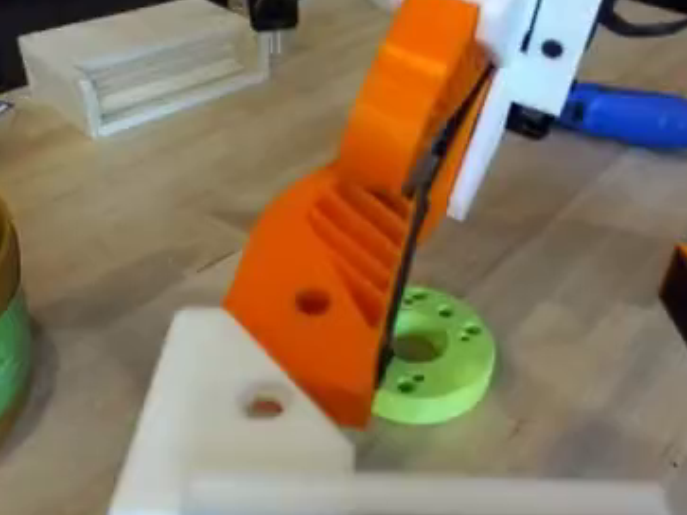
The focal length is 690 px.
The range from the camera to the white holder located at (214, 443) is 3.9 in.
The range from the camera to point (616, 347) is 16.2 in.
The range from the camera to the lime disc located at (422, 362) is 15.1 in.
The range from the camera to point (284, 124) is 23.9 in.
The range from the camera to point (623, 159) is 22.9 in.
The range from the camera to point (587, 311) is 17.1 in.
